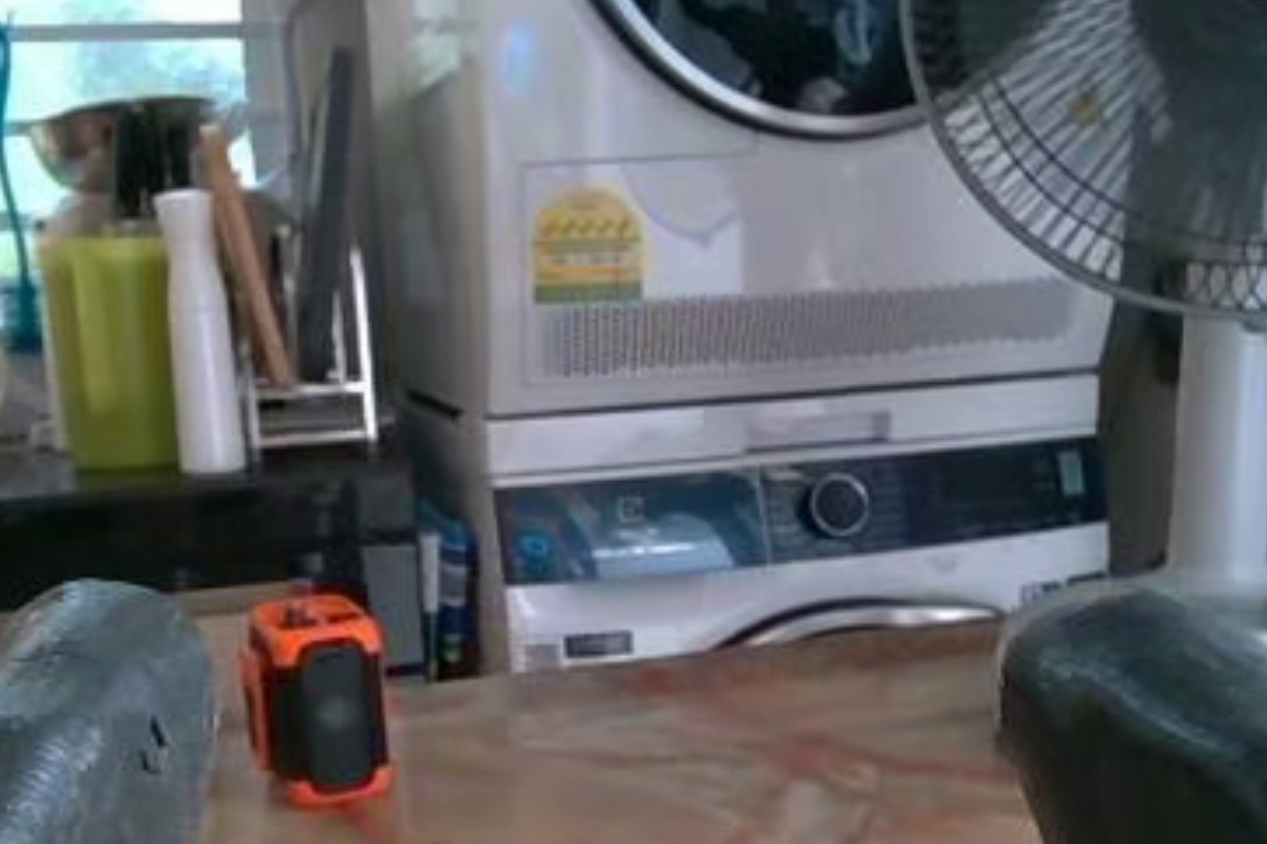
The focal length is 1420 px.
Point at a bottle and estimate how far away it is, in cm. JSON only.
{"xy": [211, 436], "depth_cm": 117.2}
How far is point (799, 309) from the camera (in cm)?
111.7
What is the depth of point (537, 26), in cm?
103.0
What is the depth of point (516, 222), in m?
1.059
